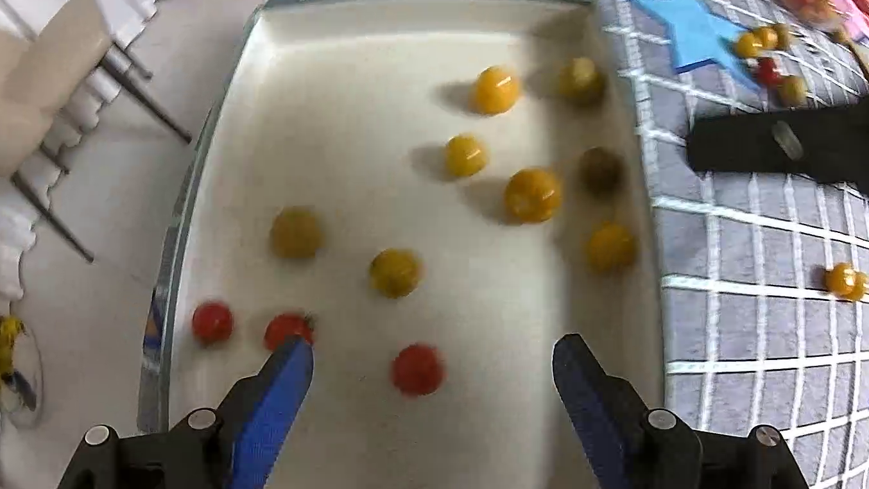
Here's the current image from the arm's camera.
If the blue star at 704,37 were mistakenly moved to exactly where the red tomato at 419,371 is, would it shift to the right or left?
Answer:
Left.
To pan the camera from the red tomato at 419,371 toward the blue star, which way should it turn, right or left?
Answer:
Right.
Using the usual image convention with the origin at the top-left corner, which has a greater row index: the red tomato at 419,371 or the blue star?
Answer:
The red tomato.
